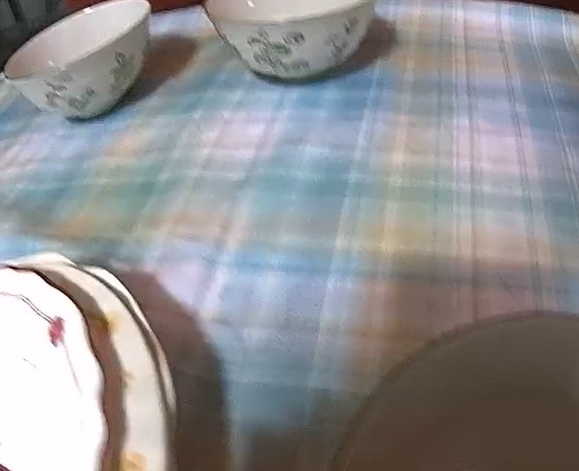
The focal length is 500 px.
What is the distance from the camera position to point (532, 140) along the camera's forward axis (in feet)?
0.97

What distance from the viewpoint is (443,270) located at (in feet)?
0.77

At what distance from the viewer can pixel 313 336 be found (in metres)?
0.22

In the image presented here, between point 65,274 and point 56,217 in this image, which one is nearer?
point 65,274

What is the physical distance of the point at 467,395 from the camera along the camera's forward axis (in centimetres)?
12.9

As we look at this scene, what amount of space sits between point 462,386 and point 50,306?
0.536 ft

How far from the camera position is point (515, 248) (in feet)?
0.78

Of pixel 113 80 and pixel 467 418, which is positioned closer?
pixel 467 418

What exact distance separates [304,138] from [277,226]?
7.7 cm

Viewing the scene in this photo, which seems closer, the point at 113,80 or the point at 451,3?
the point at 113,80

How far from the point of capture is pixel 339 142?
31.2 centimetres

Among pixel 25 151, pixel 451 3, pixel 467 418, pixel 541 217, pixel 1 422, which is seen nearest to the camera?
pixel 467 418

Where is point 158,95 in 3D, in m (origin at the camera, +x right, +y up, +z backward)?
(-0.109, 0.116, -0.390)

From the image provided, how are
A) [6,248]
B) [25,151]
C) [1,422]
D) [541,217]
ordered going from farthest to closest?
[25,151], [6,248], [541,217], [1,422]

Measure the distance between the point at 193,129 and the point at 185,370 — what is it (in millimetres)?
185

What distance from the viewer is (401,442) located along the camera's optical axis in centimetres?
12.3

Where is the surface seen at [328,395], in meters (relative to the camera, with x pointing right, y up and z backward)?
(0.016, -0.066, -0.201)

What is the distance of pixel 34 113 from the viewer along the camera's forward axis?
42.5 cm

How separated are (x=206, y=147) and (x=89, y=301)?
0.15 metres

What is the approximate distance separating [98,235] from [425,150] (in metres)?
0.20

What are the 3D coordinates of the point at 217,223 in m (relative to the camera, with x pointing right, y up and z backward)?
(-0.040, 0.007, -0.278)

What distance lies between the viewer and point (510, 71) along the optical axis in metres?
0.36

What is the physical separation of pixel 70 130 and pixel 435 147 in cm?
28.5
